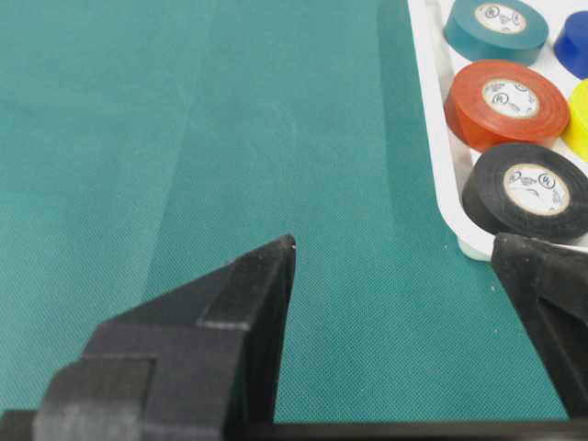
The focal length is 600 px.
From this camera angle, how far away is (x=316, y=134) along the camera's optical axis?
36.9cm

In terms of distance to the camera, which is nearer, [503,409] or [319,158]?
[503,409]

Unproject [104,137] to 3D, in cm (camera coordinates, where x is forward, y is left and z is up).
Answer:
(34.9, 10.9, 5.4)

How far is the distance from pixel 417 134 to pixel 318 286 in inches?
5.30

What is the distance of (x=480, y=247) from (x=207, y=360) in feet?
0.73

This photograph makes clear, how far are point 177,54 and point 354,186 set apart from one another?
0.507ft

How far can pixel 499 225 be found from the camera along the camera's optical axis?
31.8 cm

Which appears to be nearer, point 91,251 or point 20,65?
point 91,251

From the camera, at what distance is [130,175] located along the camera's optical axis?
0.33 m

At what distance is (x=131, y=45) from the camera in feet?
1.31

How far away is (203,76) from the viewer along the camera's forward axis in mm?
390

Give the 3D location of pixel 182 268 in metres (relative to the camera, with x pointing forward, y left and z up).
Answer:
(0.301, 0.055, -0.020)

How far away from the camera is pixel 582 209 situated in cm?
32.6

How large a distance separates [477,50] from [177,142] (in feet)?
0.73

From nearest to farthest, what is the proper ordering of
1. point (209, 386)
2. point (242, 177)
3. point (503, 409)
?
point (209, 386)
point (503, 409)
point (242, 177)

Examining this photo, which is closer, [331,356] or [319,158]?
[331,356]

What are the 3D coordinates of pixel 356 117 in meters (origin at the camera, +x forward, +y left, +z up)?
(0.382, -0.042, 0.072)

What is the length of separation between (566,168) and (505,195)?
0.158ft

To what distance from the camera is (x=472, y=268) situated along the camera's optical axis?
0.32 meters

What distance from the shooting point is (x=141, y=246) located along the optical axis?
1.005ft

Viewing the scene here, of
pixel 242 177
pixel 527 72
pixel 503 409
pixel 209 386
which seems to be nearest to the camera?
pixel 209 386

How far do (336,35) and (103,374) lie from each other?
0.39 meters

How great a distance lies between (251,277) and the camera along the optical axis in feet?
0.37
